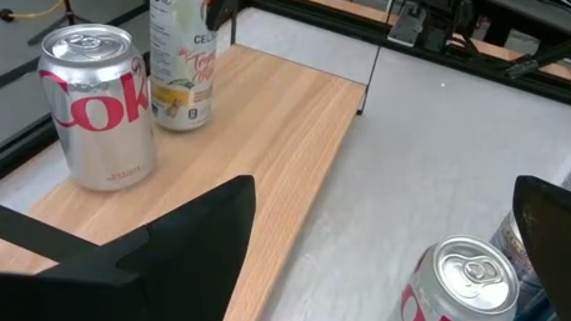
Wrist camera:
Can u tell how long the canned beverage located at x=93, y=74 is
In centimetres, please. 12.7 cm, roughly.
